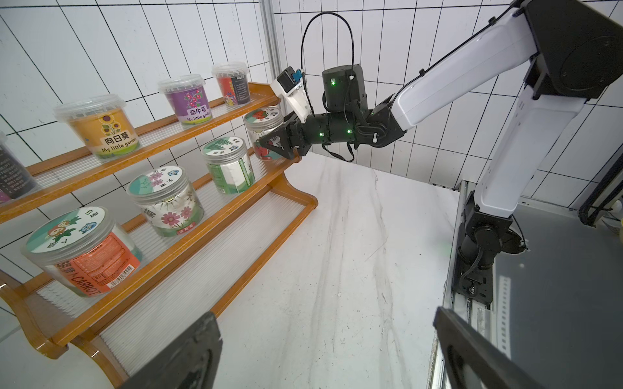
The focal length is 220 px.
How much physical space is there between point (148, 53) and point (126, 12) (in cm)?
7.1

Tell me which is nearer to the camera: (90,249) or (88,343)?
(90,249)

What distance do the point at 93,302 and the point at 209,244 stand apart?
245mm

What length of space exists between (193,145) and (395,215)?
627mm

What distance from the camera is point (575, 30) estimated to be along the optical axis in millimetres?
229

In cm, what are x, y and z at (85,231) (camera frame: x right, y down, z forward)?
(-29.6, 4.2, 27.2)

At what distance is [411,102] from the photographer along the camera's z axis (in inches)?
13.17

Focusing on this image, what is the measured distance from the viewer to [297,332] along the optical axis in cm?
39.1

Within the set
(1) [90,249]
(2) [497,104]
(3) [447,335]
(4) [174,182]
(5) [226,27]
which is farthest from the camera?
(5) [226,27]

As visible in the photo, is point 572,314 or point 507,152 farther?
point 572,314

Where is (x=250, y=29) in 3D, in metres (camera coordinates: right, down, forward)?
(-0.245, -0.535, 0.748)

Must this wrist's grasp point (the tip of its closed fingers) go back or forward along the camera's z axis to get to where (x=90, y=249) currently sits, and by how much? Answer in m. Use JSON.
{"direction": "forward", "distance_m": 0.179}

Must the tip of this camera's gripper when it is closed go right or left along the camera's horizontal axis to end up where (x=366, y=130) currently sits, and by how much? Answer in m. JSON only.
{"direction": "right", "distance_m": 0.074}

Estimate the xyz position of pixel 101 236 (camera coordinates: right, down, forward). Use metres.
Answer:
(-0.286, 0.049, 0.282)

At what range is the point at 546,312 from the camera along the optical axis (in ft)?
1.342

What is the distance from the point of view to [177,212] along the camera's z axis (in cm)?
35.5

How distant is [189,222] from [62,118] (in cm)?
19.0

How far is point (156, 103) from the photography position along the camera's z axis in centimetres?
54.5

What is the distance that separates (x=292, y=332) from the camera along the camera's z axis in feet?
1.284

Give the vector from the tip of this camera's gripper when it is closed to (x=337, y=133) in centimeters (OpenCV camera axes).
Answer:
(2.9, -15.5, 30.0)

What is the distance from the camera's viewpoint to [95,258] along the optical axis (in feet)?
0.924

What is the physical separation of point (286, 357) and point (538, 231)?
658mm

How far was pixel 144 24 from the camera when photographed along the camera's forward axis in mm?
485

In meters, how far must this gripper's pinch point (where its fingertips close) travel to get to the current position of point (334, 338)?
0.343

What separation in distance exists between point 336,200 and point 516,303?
44.2 cm

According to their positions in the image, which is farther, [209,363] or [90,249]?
[90,249]

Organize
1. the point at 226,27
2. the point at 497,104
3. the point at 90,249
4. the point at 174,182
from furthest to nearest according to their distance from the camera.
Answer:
the point at 226,27 > the point at 497,104 > the point at 174,182 > the point at 90,249
